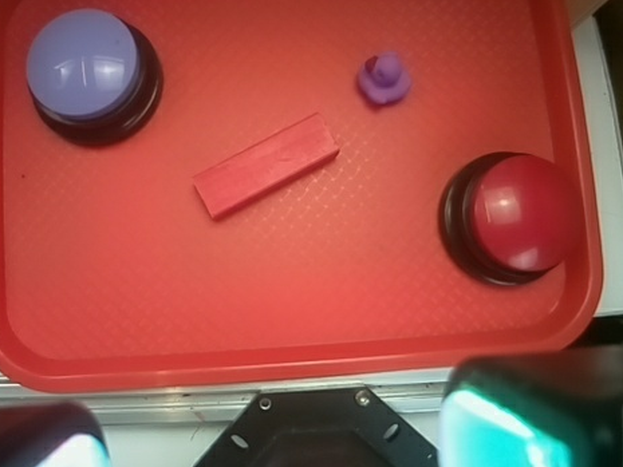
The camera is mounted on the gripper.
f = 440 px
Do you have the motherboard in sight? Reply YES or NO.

NO

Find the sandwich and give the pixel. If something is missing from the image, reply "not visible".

not visible

Point to the large red plastic tray, then give the depth in cm. If something is missing from the image, reply "not visible".

<273, 333>, 28.1 centimetres

